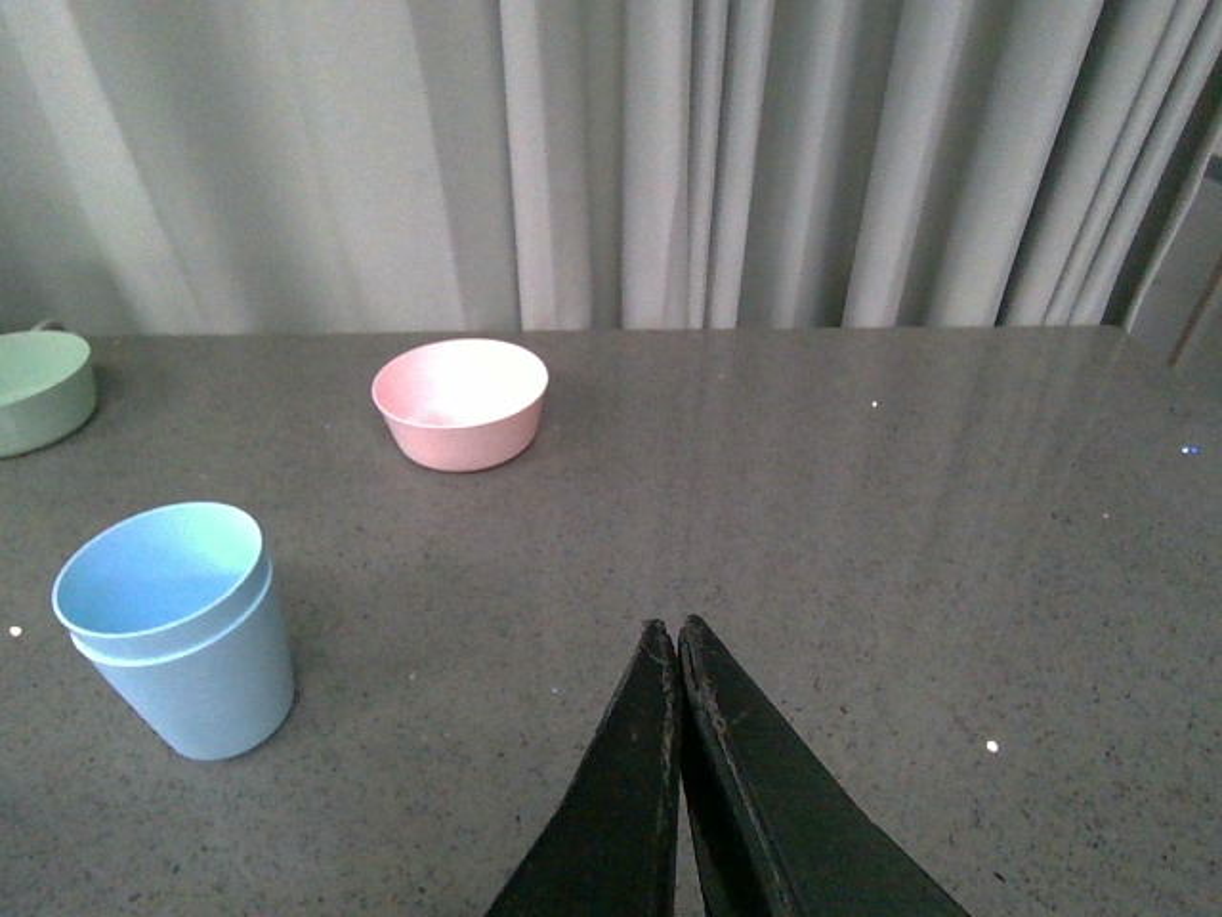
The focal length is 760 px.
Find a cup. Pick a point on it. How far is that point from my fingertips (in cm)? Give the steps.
Where the fingertips would meet: pixel (671, 638), depth ≈ 10.0 cm
Cup: pixel (167, 602), depth ≈ 34.2 cm
Forward = object depth - fingertip depth = 34.2 - 10.0 = 24.2 cm
Right of the fingertips ≈ -20.9 cm
Down from the fingertips ≈ 3.9 cm
Total distance = sqrt(forward^2 + right^2 + down^2) = sqrt(24.2^2 + (-20.9)^2 + 3.9^2) = 32.2 cm
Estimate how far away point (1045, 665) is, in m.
0.38
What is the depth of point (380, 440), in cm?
54.5
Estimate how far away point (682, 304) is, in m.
0.68
